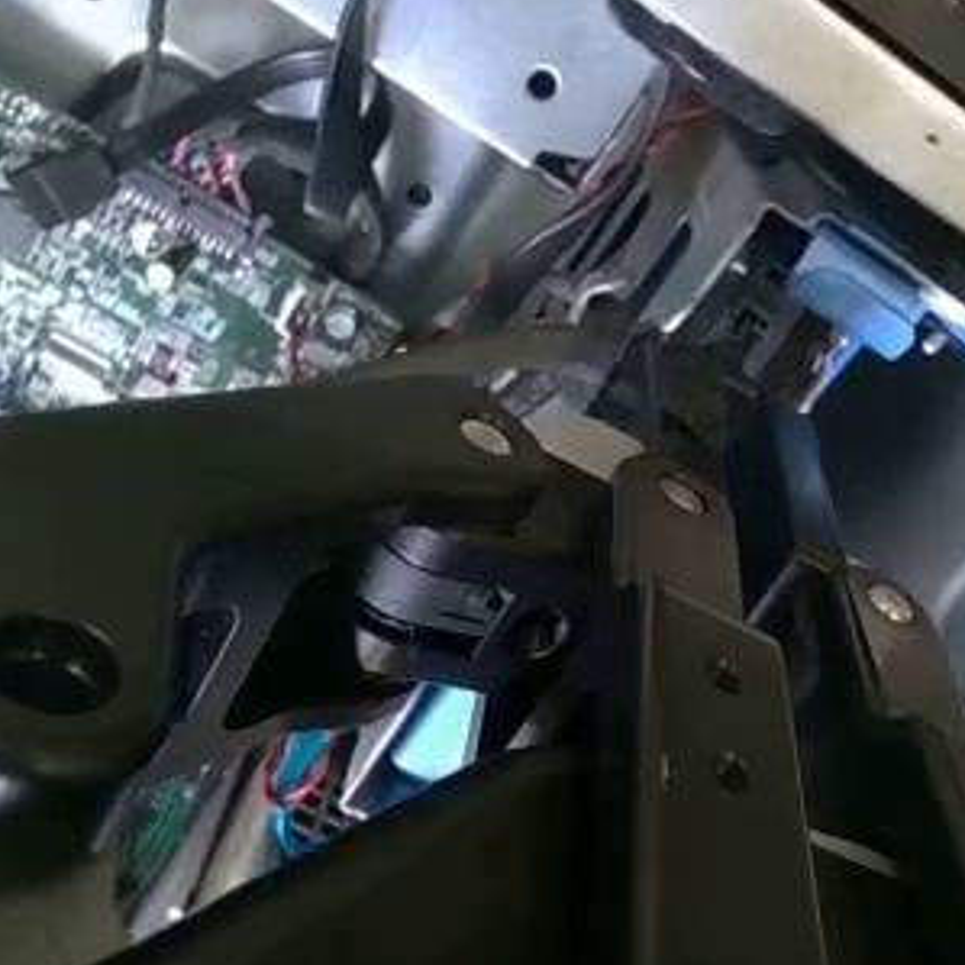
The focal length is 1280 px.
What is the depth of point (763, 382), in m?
0.17
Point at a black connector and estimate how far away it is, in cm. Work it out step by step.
Location: (66, 185)
Edge pixels: (19, 204), (112, 167)
Apparent size = sqrt((112 - 19)^2 + (204 - 167)^2) = 100 px
True size ≈ 2.0 cm
Distance = focal length * true size / apparent size = 1280 * 2.0 / 100 = 25.6 cm
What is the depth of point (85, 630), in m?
0.07
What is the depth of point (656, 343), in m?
0.15
